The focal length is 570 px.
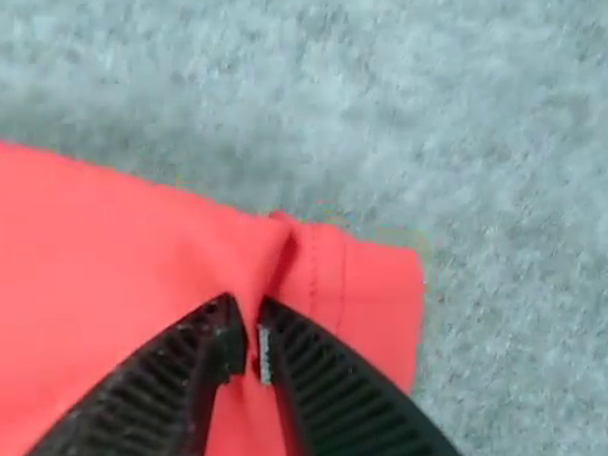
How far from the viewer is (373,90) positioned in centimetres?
16.4

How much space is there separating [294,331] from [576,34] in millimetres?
129

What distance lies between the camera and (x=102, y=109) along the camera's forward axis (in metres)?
0.157

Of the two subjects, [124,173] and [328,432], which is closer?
[328,432]

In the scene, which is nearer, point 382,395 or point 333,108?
point 382,395

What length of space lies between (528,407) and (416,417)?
0.110m

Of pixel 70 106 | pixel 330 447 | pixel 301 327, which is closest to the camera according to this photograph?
pixel 330 447

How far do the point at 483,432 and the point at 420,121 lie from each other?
0.330 feet

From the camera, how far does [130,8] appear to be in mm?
156

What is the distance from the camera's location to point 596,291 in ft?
0.613

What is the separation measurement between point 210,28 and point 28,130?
2.26 inches

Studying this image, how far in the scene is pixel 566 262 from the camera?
0.600ft

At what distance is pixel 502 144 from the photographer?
17.4cm

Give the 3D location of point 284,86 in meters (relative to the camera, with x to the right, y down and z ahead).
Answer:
(-0.006, -0.040, 0.160)

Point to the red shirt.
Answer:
(48, 257)

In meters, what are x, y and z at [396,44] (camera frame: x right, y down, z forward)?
(0.026, -0.052, 0.164)

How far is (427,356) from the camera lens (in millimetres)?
177

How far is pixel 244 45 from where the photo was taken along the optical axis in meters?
0.159
